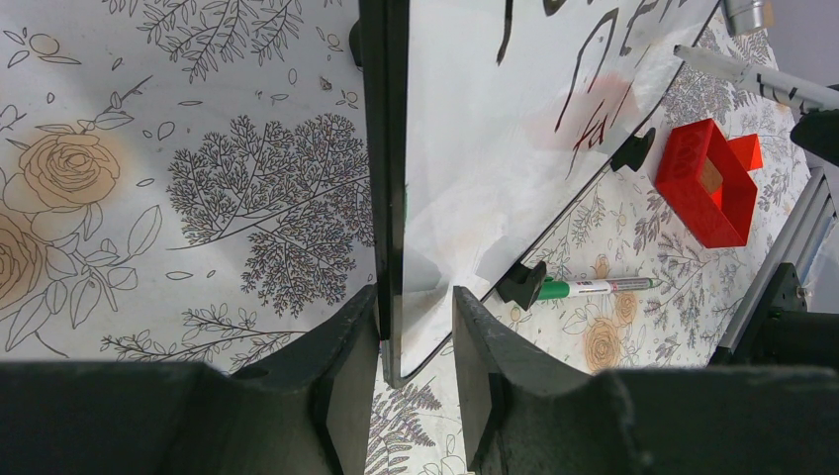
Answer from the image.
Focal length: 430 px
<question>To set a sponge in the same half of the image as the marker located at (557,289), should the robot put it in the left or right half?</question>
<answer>right</answer>
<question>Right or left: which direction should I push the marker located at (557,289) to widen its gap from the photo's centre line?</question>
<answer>right</answer>
